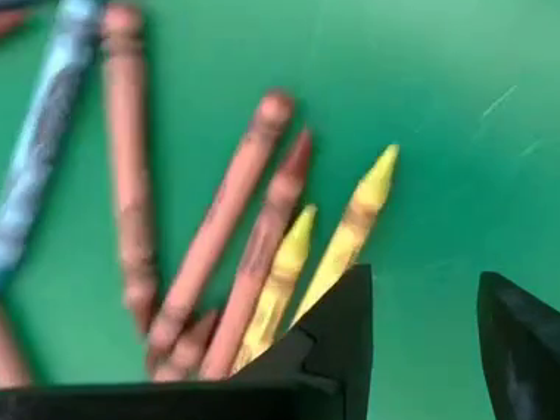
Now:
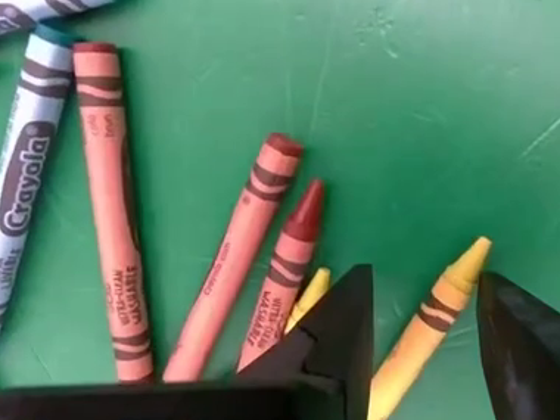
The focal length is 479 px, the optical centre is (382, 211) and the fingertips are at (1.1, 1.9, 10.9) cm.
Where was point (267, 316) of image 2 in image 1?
[259, 247]
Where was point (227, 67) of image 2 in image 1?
[234, 30]
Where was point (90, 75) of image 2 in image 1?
[116, 32]
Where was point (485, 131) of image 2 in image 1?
[451, 95]
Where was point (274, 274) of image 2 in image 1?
[268, 210]
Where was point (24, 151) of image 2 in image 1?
[55, 95]
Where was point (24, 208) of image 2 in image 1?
[51, 146]
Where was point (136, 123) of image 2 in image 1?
[153, 77]
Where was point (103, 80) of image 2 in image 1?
[127, 37]
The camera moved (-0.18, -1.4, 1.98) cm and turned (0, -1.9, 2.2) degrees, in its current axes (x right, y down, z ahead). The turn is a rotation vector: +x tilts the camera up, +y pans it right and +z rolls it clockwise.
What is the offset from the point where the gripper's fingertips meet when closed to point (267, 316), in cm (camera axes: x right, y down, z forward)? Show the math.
Same point in image 1: (259, 247)
Lens distortion: small
With the camera's turn undone = (259, 247) rotated by (0, 1.9, -2.2) degrees = (277, 251)
Shift in y = 251 - 316 = -65 px
Pixels from centre = 251 - 211 = 40 px
Depth = (focal length * move down - pixels from centre * move ahead) / shift = (479 * (-1.4) - 40 * 1.98) / (-65) = (-670.6 - 79.2) / (-65) = -749.8 / (-65) = 11.5 cm
Right of the camera = (x - centre x) * depth / focal length = (267 - 382) * 11.5 / 479 = -2.8 cm
Down from the camera = (y - centre y) * depth / focal length = (316 - 211) * 11.5 / 479 = 2.5 cm
Offset = (right, down, depth) - fingertips = (-2.8, 2.5, 11.5) - (1.1, 1.9, 10.9) = (-3.9, 0.6, 0.6) cm
Between the fingers? maybe
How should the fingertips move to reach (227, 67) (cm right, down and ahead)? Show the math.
Same point in image 1: (234, 30)
Lens distortion: small
With the camera's turn undone = (234, 30) rotated by (0, 1.9, -2.2) degrees = (244, 37)
Shift in y = 37 - 67 = -30 px
Pixels from centre = 37 - 211 = -174 px
Depth = (focal length * move down - pixels from centre * move ahead) / shift = (479 * (-1.4) - (-174) * 1.98) / (-30) = (-670.6 - (-344.52)) / (-30) = -326.08 / (-30) = 10.9 cm
Right of the camera = (x - centre x) * depth / focal length = (227 - 382) * 10.9 / 479 = -3.5 cm
Down from the camera = (y - centre y) * depth / focal length = (67 - 211) * 10.9 / 479 = -3.3 cm
Offset = (right, down, depth) - fingertips = (-3.5, -3.3, 10.9) - (1.1, 1.9, 10.9) = (-4.6, -5.2, 0.0) cm
Between the fingers? no
